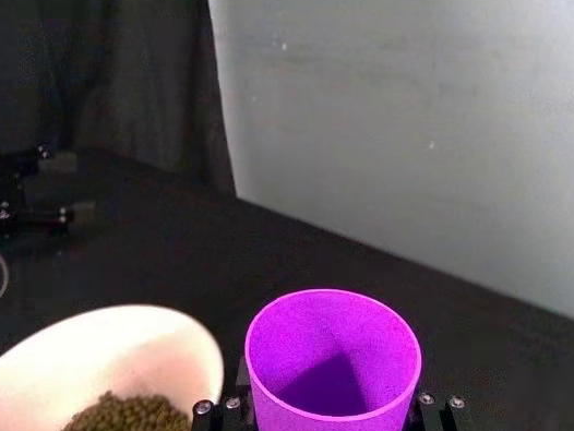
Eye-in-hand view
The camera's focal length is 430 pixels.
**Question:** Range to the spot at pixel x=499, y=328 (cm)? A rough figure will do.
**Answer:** Maybe 37 cm.

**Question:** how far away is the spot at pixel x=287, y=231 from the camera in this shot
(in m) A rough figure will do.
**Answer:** I'd say 0.53 m.

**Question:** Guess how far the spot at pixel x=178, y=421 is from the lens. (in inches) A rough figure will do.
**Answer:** The depth is 11 in.

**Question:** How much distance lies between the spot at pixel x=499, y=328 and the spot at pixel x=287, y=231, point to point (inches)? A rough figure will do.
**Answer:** They're about 10 in apart.

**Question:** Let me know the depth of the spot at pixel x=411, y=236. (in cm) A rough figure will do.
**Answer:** Roughly 80 cm from the viewpoint.

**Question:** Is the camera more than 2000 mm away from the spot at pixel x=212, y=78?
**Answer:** No

